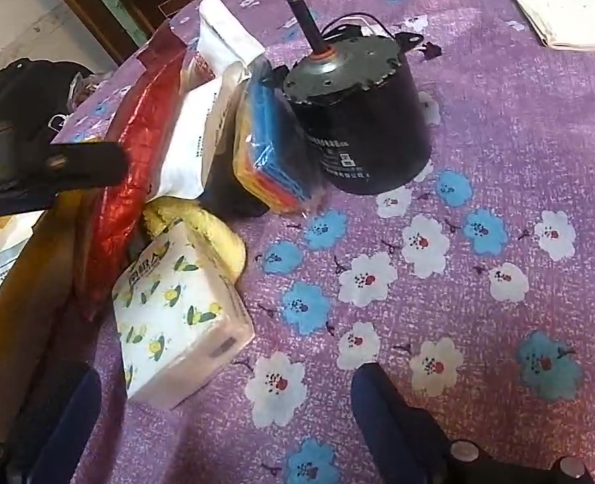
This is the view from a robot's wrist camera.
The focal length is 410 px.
Q: Distance to the surface at (247, 292) exceeds distance to the surface at (285, 416) by how much? Answer in a sentence.
A: The camera's distance to the surface at (247, 292) is greater than its distance to the surface at (285, 416) by 0.042 meters.
Q: I need the actual distance from the surface at (346, 300) to the surface at (286, 121), not the on-screen one. Answer in a sentence.
A: A string stretched from the surface at (346, 300) to the surface at (286, 121) would measure 0.079 meters.
Q: Of the two, the surface at (521, 306) and the surface at (346, 300), which is closest to the camera? Answer in a sentence.
A: Looking at the surface at (521, 306) and the surface at (346, 300), what sits nearer the lens is the surface at (521, 306).
Q: Which is closest to the camera between the surface at (286, 121) and the surface at (451, 330)? Answer in a sentence.
A: From the camera's viewpoint, the closer of the surface at (286, 121) and the surface at (451, 330) is the surface at (451, 330).
Q: Guess how far the surface at (271, 177) is from the lens. Answer in a sentence.
A: The distance between the lens and the surface at (271, 177) is 0.169 meters.
Q: I'd like to know the distance between the surface at (285, 416) and the surface at (521, 306). Answer in a sentence.
A: From the surface at (285, 416) to the surface at (521, 306) it is 0.089 meters.
Q: The surface at (271, 177) is how far from the surface at (247, 292)? Answer in a sentence.
A: distance from the surface at (247, 292) to the surface at (271, 177) is roughly 0.051 meters
